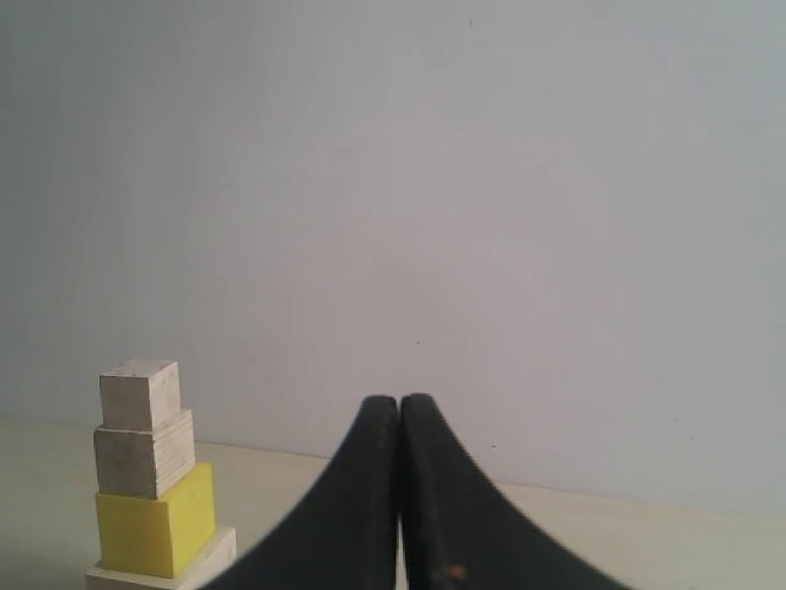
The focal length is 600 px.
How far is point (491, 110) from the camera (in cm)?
66.3
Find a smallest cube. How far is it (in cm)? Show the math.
Location: (140, 390)
Edges: (140, 360), (140, 430)
Span in pixels = 430 - 360 = 70 px
Actual span ≈ 4.9 cm
Distance = focal length × actual span / span in pixels = 600 × 4.9 / 70 = 42.0 cm
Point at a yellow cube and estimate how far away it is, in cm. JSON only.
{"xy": [151, 537], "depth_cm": 43.8}
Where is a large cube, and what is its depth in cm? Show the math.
Location: (138, 464)
Edges: (141, 431), (155, 498)
Span in pixels = √((155 - 141)² + (498 - 431)²) = 68 px
Actual span ≈ 5.0 cm
Distance = focal length × actual span / span in pixels = 600 × 5.0 / 68 = 44.1 cm
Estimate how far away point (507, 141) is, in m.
0.664
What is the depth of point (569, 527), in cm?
63.1
